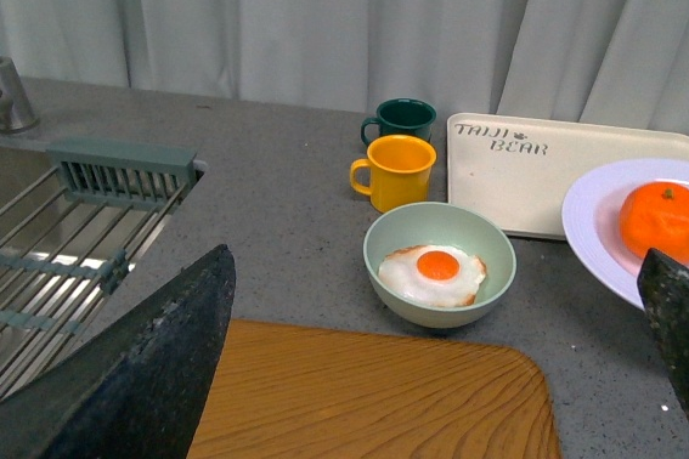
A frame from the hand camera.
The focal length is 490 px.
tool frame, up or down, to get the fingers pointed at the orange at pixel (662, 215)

In the tool frame, the vertical direction toward the orange at pixel (662, 215) is down.

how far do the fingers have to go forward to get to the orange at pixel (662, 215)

The orange at pixel (662, 215): 0.283 meters.

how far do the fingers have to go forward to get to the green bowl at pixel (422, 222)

The green bowl at pixel (422, 222): 0.316 meters.

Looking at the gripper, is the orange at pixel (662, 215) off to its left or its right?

I'd say right.

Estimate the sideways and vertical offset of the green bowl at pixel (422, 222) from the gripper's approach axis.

Move the gripper 0.024 meters right and 0.216 meters down.

